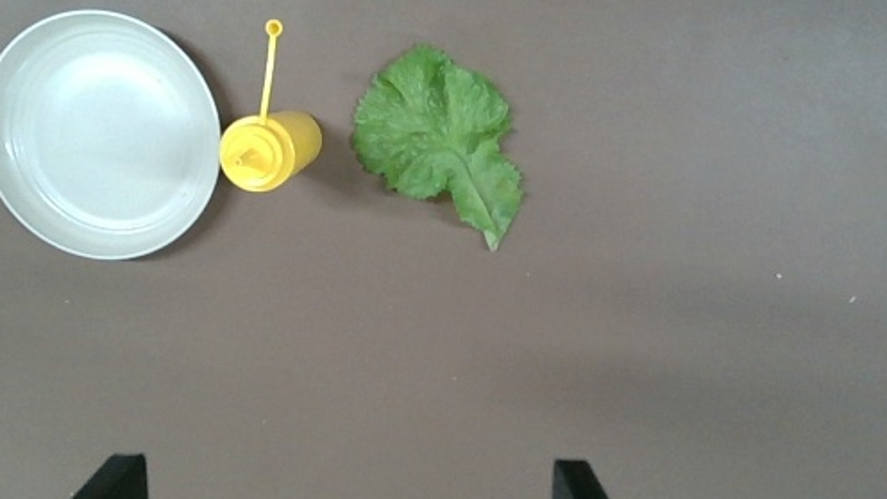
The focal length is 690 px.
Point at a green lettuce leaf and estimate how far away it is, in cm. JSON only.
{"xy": [430, 120], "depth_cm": 54.8}
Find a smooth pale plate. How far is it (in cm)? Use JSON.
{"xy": [101, 135], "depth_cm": 56.8}
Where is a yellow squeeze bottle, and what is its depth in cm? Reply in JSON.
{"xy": [267, 147], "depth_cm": 41.6}
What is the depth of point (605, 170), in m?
0.560
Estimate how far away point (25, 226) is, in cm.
56.5
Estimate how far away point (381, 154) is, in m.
0.557
